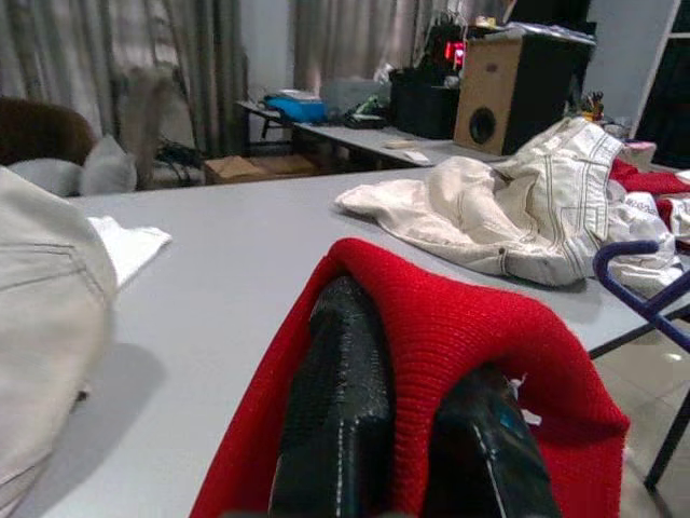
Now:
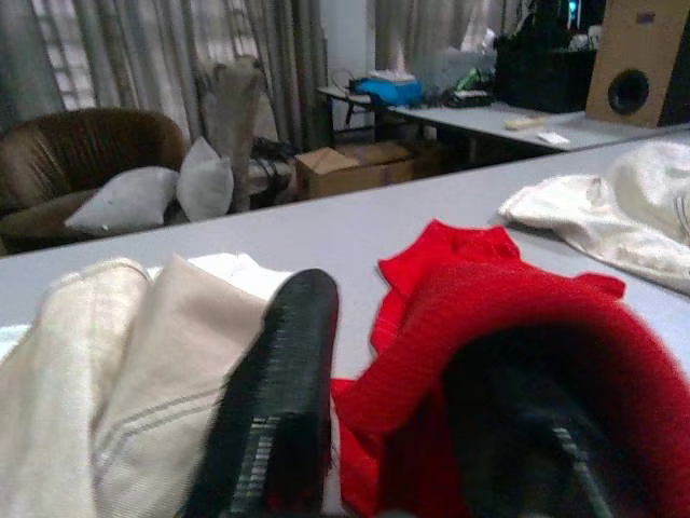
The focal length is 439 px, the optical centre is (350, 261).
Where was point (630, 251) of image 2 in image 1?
[415, 230]
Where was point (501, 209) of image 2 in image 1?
[337, 199]
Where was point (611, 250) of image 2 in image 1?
[406, 230]
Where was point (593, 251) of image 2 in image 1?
[394, 230]
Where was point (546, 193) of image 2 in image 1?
[376, 190]
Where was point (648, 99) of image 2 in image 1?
[495, 132]
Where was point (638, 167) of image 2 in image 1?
[443, 174]
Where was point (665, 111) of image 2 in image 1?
[506, 143]
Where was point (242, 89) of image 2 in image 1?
[151, 90]
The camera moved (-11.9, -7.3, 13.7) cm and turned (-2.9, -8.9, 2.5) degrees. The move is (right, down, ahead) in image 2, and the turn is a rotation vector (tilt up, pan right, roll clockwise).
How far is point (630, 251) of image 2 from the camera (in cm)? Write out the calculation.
Match in image 1: (415, 230)
Lens distortion: small
Without the rotation = (415, 230) rotated by (2.9, 8.9, -2.5) degrees = (485, 202)
Disparity in x = 485 - 630 = -145 px
Pixels from centre = 485 - 350 = 135 px
Depth = (focal length * move right - pixels from centre * move ahead) / disparity = (439 * (-11.9) - 135 * 13.7) / (-145) = (-5224.1 - 1849.5) / (-145) = -7073.6 / (-145) = 48.8 cm
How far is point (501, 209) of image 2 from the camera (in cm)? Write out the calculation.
Match in image 1: (337, 199)
Lens distortion: small
Without the rotation = (337, 199) rotated by (2.9, 8.9, -2.5) degrees = (402, 175)
Disparity in x = 402 - 501 = -99 px
Pixels from centre = 402 - 350 = 52 px
Depth = (focal length * move right - pixels from centre * move ahead) / disparity = (439 * (-11.9) - 52 * 13.7) / (-99) = (-5224.1 - 712.4) / (-99) = -5936.5 / (-99) = 60.0 cm
